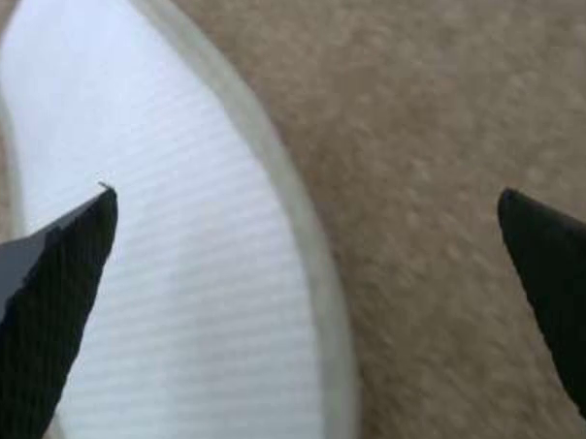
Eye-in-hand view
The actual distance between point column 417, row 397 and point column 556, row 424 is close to 3.3 cm.
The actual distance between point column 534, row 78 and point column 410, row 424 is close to 9.1 cm.
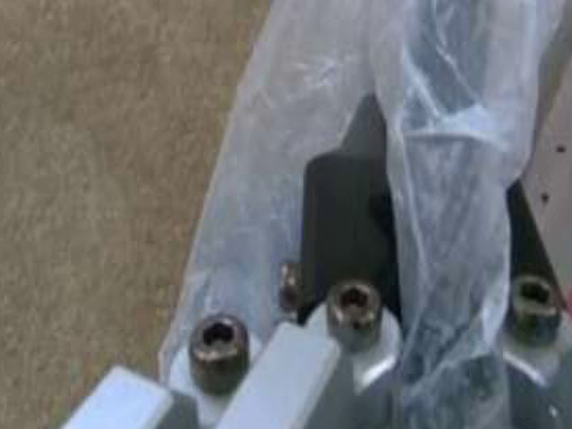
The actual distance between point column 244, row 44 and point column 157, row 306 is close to 12.7 cm.
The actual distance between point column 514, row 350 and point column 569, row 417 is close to 1.1 cm.
